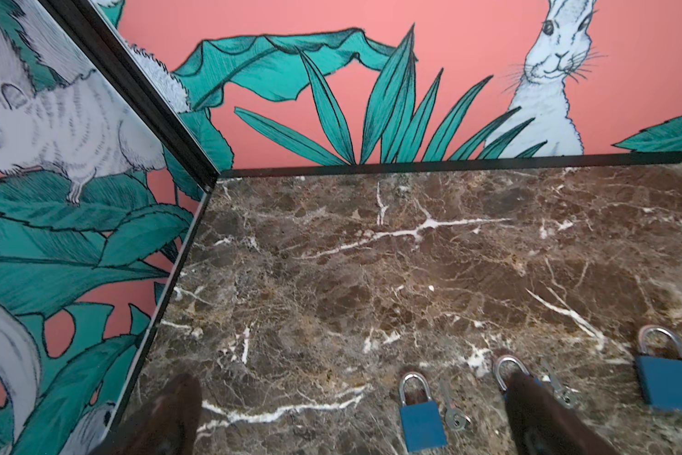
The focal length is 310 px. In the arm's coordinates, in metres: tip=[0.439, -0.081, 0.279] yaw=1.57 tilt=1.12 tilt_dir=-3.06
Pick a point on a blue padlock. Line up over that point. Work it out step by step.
Blue padlock: at (673, 384)
Where the gripper would land: (395, 440)
Offset right in the picture ≈ 0.250 m
Offset up in the picture ≈ 0.032 m
Picture right, in the arm's axes = (cos(yaw), sin(yaw)) = (cos(1.57), sin(1.57)) = (0.001, 1.000)
Picture up, in the arm's axes = (-sin(yaw), cos(yaw)) = (-1.000, 0.001)
Move = offset right × picture right + offset up × picture up = 0.250 × (0.001, 1.000) + 0.032 × (-1.000, 0.001) = (-0.032, 0.250) m
Target = tip + move = (0.439, -0.081) + (-0.032, 0.250) = (0.407, 0.169) m
Distance to move = √((-0.032)² + 0.250²) = 0.252 m
Lined up before moving (within 0.02 m)? 0.252 ≥ 0.02, so no
